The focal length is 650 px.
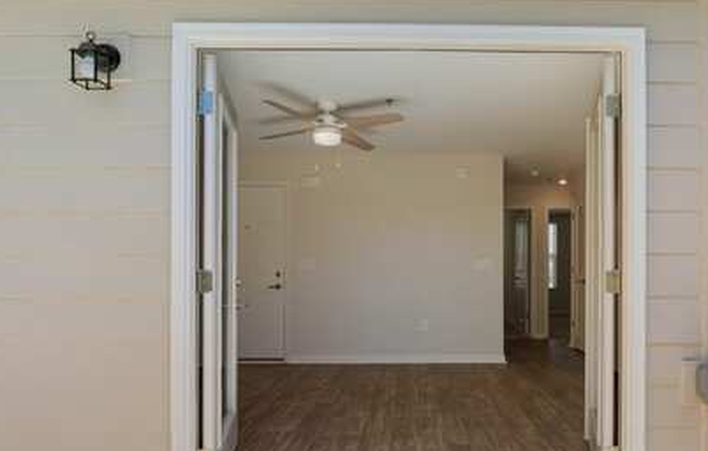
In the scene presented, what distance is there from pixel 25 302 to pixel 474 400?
364cm

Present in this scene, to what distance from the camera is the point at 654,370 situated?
2.52m

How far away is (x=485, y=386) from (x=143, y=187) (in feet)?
13.7

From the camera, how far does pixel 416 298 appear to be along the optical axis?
7719 mm

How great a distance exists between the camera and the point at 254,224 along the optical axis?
793 centimetres

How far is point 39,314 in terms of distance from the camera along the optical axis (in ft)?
8.99

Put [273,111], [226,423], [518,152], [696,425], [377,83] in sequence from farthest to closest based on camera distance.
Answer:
[518,152], [273,111], [377,83], [226,423], [696,425]

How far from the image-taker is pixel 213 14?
9.05 ft

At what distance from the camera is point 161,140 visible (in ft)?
9.00

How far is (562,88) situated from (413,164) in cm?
286

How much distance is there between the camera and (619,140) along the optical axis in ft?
8.98

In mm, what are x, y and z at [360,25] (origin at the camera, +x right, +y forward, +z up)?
(34, 2707, 800)

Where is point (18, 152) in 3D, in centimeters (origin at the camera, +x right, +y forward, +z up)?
(-132, 279, 28)

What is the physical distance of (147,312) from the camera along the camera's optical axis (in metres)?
2.70

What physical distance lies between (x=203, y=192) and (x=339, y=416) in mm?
2568

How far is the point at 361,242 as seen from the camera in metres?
7.85

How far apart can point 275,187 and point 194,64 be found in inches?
203

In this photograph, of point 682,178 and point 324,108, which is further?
point 324,108

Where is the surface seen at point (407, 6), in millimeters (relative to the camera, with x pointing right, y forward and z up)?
(226, 2712, 885)

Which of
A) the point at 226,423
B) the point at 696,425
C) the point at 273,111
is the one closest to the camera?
the point at 696,425

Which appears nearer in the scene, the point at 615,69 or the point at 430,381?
the point at 615,69

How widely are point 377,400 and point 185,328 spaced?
3.03 metres
